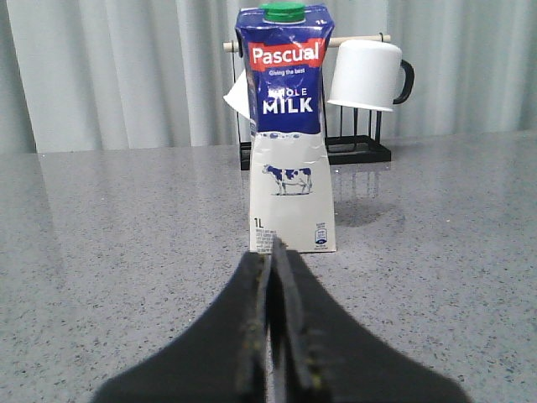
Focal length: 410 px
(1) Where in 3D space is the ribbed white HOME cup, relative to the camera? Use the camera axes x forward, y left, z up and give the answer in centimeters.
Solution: (54.3, -13.0, 15.5)
